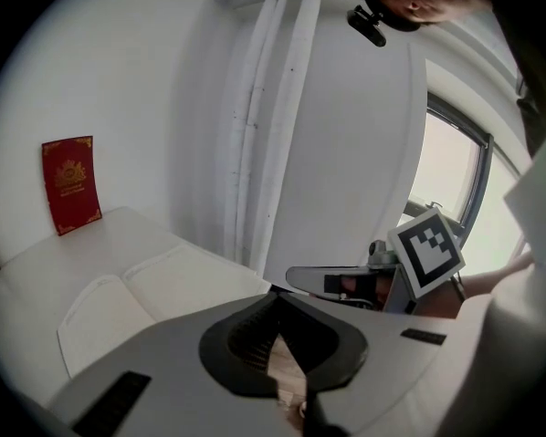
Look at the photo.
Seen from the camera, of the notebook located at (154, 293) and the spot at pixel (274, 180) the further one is the spot at pixel (274, 180).
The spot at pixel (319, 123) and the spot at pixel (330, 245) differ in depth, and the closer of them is the spot at pixel (319, 123).
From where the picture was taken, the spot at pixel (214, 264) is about 0.233 metres away.
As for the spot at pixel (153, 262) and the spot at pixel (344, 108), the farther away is the spot at pixel (344, 108).
